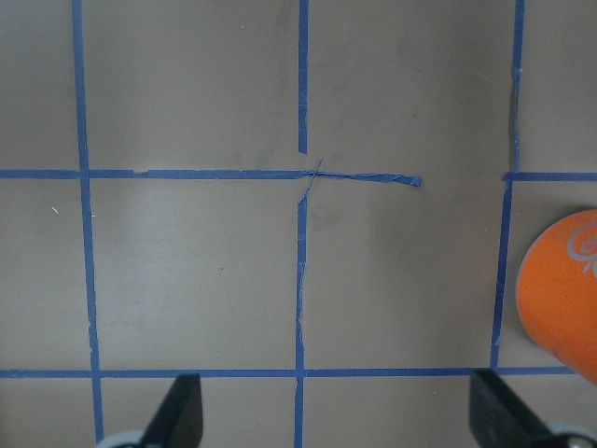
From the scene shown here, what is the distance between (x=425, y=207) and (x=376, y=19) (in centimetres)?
21.6

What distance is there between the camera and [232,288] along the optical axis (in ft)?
1.680

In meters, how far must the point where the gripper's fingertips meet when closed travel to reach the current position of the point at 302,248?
0.348

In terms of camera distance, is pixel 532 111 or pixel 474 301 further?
pixel 474 301

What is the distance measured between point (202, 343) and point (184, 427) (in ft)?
1.357

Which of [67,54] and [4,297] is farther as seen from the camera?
[4,297]

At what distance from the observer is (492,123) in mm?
492

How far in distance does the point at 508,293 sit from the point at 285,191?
296mm

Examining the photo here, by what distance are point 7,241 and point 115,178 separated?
0.477 feet

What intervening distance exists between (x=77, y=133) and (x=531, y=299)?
20.98 inches

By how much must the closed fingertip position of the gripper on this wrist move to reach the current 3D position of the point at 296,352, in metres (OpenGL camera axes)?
(-0.017, -0.096, -0.366)

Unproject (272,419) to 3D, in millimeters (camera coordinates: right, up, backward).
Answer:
(-33, -242, -539)

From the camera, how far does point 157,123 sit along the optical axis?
18.91 inches

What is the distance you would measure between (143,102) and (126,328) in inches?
10.36

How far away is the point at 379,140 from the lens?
490 mm

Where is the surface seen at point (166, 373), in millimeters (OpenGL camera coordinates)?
(-162, -180, -526)

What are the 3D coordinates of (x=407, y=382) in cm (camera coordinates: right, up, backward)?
(13.3, -19.4, -53.7)

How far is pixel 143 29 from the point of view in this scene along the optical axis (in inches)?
18.30

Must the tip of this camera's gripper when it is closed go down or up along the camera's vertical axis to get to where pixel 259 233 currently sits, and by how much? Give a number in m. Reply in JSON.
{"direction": "up", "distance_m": 0.048}

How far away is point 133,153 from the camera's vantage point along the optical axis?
0.484 metres

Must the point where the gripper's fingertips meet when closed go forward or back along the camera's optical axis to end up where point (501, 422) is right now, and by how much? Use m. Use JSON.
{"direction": "back", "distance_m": 0.039}

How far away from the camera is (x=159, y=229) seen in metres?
0.498

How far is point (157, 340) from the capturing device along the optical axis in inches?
20.43

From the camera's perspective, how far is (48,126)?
47.7cm

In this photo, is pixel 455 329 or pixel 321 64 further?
pixel 455 329
